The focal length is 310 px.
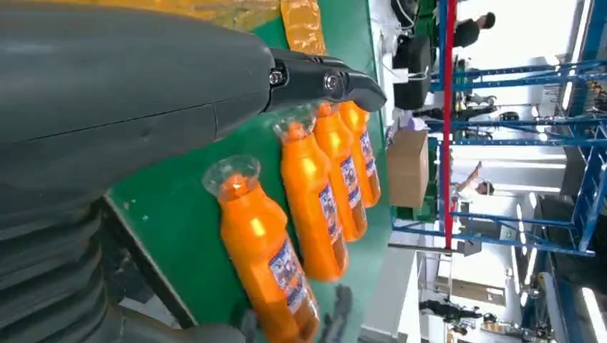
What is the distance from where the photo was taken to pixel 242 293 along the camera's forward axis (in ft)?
1.315

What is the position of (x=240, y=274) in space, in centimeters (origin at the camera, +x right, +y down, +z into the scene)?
(-8.0, 12.1, 36.5)

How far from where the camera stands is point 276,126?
0.440 m

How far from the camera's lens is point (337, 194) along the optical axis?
21.49 inches

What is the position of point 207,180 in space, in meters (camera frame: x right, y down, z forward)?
(-0.106, 0.008, 0.322)

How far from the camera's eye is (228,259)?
1.233ft

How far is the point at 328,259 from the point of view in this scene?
0.487 m

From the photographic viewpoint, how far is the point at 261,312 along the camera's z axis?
38.0cm

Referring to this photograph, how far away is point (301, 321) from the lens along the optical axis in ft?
1.307

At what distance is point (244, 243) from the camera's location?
0.334 metres

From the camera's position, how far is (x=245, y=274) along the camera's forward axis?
1.170 feet

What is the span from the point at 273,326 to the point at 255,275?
82 millimetres

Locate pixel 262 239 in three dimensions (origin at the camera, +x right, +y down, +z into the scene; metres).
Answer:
(-0.050, 0.073, 0.336)

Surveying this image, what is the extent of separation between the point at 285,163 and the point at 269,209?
0.110 meters

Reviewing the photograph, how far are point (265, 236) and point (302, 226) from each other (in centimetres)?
14.0
